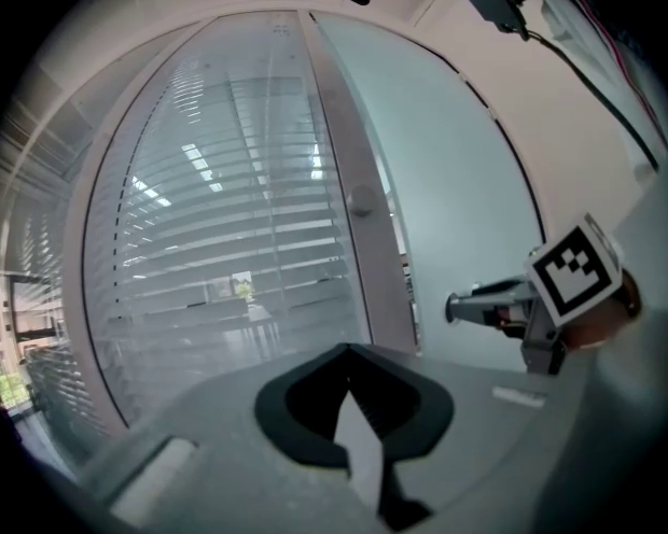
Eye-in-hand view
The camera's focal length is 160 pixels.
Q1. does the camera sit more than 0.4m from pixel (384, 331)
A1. no

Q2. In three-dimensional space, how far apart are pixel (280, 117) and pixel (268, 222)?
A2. roughly 0.158m

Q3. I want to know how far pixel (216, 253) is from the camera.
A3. roughly 0.146m

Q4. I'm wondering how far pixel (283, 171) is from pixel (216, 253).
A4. roughly 0.117m

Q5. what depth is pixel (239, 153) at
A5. roughly 0.156m

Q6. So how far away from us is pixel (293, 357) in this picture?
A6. roughly 0.154m

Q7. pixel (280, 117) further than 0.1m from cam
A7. yes

